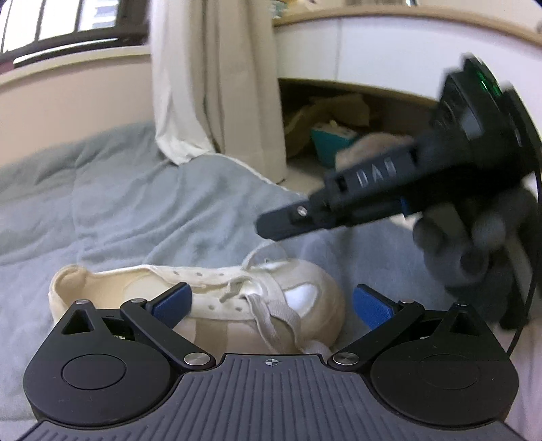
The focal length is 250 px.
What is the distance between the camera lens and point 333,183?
12.9cm

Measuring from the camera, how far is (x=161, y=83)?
0.509 metres

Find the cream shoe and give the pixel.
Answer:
(226, 312)

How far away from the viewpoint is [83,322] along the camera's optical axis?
0.075 meters

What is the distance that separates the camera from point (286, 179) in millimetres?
684

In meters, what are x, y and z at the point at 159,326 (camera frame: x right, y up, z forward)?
(-0.038, -0.035, 0.076)

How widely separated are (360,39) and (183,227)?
1.626 ft

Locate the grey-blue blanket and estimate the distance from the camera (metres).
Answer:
(136, 210), 0.379 metres

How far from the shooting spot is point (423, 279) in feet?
0.828

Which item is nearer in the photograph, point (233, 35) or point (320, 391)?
point (320, 391)

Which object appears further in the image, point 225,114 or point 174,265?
point 225,114

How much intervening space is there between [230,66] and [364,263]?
0.475 meters

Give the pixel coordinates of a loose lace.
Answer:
[266,320]

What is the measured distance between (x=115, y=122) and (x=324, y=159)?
26.06 inches

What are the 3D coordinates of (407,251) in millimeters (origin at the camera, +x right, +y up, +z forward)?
(175, -33, 288)

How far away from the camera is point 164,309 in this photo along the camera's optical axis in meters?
0.104

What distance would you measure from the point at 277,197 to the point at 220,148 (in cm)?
25.3

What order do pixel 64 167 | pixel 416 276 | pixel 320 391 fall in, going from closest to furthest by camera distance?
pixel 320 391, pixel 416 276, pixel 64 167

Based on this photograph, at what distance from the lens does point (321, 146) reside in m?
0.764

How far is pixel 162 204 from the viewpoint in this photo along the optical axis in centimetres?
40.1
